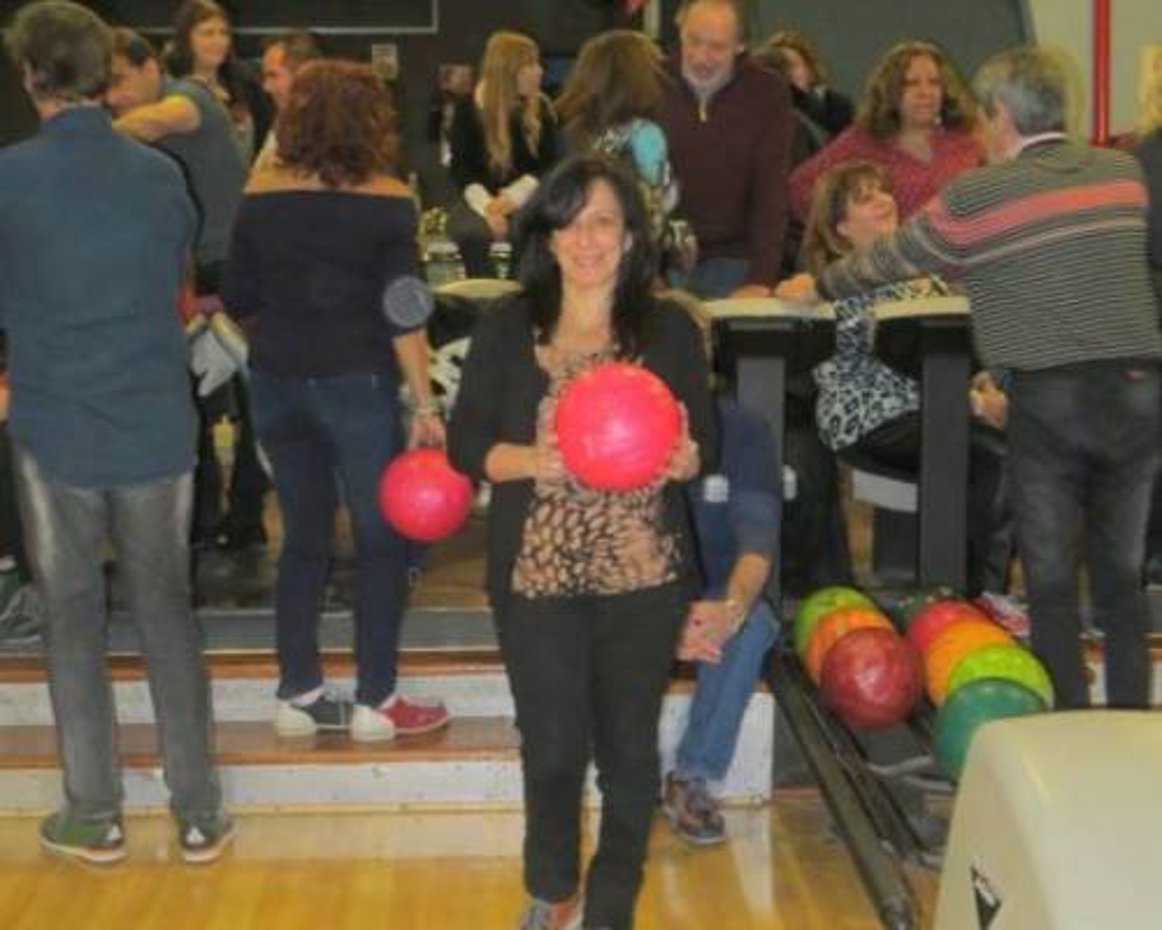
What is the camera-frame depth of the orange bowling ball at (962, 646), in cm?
702.6
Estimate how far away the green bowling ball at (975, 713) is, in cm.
647.0
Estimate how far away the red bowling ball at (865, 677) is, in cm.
693.6
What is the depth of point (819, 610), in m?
7.538
